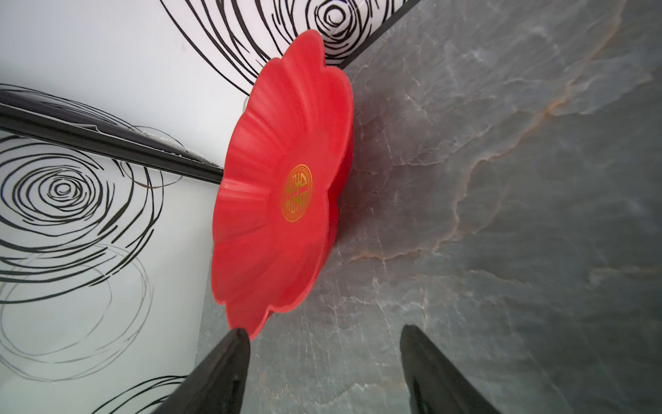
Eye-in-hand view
the gold emblem near (297, 191) forward offset from fingertips along the tool axis (cm):
17.1
end effector to the red fruit bowl near (288, 160) axial (cm):
21.2
shift to point the fingers at the red fruit bowl near (288, 160) (cm):
left 4.5, up 0.8
L/R offset from the gripper to the gold emblem near (297, 191) (cm):
left 3.1
